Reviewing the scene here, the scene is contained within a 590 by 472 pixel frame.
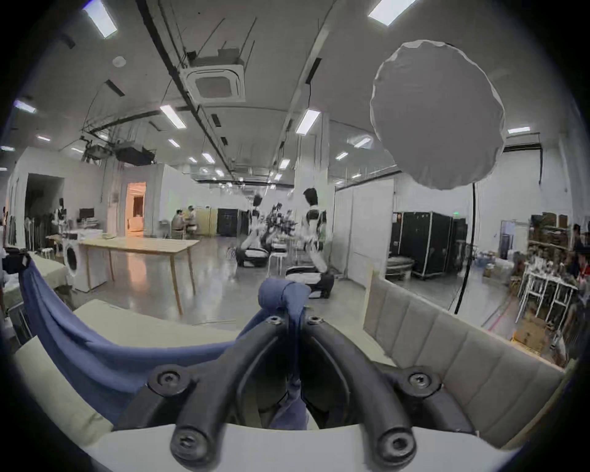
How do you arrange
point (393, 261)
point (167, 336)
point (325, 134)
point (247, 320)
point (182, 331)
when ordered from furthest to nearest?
point (325, 134), point (393, 261), point (247, 320), point (182, 331), point (167, 336)

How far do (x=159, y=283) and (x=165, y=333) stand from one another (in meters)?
2.18

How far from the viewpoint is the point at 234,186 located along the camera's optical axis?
24.821ft

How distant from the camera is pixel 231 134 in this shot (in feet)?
22.61

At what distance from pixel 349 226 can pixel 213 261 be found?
3204 mm

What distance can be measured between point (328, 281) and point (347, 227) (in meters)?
1.36

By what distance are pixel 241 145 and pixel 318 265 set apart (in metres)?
8.12

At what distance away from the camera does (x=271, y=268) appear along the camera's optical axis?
3659mm

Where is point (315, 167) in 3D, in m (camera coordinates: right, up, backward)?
(0.697, 2.356, -5.635)

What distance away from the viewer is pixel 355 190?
3.02m

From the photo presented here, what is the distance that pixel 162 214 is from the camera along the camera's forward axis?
17.809 feet

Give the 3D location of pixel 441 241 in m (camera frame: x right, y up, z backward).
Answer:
(3.260, -0.113, -2.980)

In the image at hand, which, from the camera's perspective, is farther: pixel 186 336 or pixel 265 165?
pixel 265 165

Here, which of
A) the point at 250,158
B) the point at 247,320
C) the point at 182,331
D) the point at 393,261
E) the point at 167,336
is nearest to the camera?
the point at 167,336

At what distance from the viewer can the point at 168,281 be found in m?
2.40

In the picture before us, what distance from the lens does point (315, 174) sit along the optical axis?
222.80 inches

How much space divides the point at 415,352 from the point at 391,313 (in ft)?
0.81

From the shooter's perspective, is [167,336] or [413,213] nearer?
[167,336]

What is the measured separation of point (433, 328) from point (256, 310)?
186.2cm

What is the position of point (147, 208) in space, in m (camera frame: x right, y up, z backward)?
(-5.778, 1.074, -5.149)

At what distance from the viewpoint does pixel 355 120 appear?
5393 millimetres

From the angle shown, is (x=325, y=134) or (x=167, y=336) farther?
(x=325, y=134)

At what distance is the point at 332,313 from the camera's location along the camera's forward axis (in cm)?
194.2
